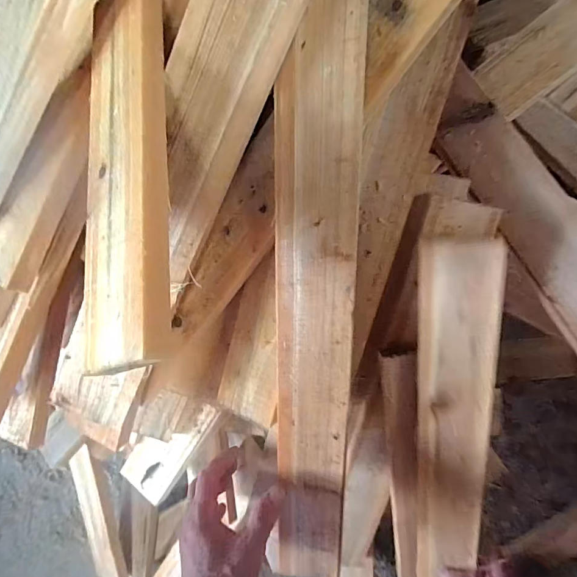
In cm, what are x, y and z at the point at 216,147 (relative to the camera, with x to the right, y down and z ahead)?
(-4.7, -9.4, 25.6)

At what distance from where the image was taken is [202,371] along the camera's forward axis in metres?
0.38

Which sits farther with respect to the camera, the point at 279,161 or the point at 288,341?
the point at 288,341

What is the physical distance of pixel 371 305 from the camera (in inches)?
12.70

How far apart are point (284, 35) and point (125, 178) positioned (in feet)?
0.43

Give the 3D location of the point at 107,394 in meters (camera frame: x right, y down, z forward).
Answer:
(-0.145, 0.086, 0.317)

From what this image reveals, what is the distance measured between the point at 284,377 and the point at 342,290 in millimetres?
91

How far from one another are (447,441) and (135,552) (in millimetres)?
587

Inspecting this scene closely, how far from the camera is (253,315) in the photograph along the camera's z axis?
1.125 feet

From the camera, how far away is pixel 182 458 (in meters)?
0.44

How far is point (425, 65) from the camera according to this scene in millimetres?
282

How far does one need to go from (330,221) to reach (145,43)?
159 millimetres

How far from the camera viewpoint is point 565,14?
0.32 meters

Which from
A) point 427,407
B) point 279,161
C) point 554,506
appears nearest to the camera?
point 279,161

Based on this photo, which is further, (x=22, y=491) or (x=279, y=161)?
(x=22, y=491)

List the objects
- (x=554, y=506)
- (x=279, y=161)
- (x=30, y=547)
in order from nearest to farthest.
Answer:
1. (x=279, y=161)
2. (x=554, y=506)
3. (x=30, y=547)

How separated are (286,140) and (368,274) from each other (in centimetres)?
12.7

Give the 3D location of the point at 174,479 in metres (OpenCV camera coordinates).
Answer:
(-0.130, 0.220, 0.446)

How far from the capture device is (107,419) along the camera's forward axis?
32.1 centimetres

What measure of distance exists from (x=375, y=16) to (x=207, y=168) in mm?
154

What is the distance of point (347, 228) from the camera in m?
0.27

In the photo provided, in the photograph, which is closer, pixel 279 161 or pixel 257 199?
pixel 279 161

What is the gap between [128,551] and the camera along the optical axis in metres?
0.64
